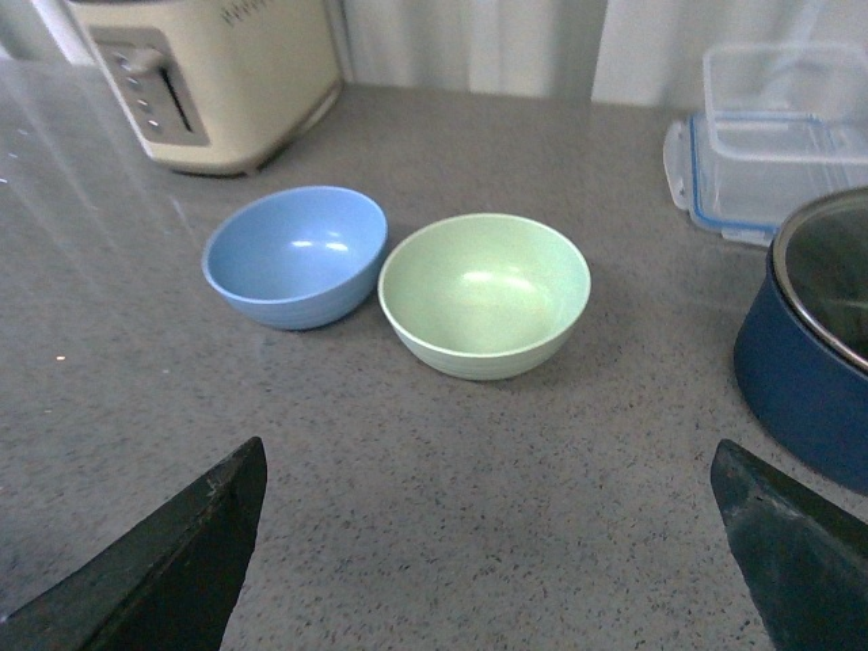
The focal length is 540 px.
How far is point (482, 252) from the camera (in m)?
0.397
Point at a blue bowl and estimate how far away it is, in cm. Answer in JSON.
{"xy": [293, 261], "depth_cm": 43.6}
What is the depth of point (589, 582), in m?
0.262
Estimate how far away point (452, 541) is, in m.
0.283
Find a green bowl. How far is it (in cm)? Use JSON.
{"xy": [483, 292], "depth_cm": 39.9}
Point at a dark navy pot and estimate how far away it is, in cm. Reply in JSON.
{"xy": [800, 362], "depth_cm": 26.4}
